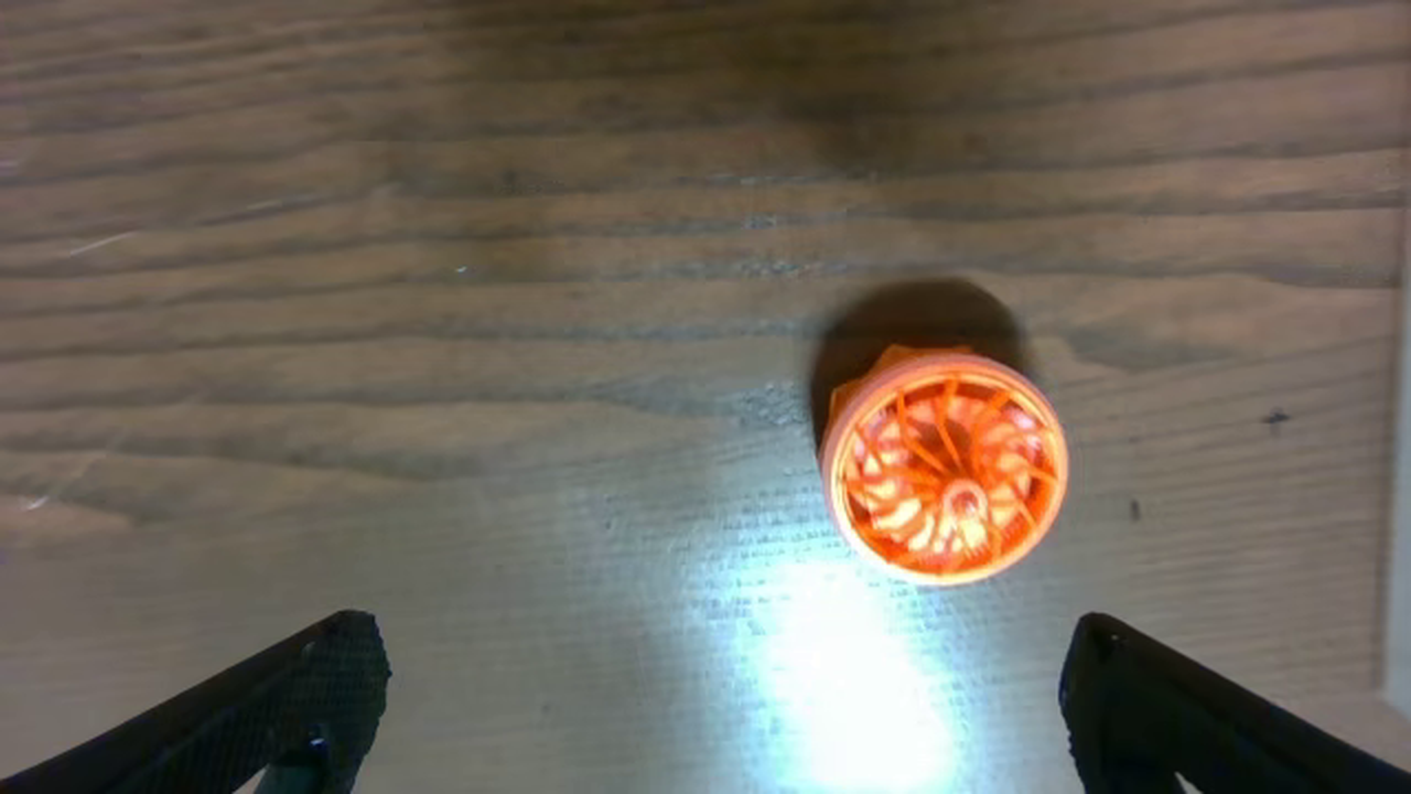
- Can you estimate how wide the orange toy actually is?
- Approx. 5.1 centimetres
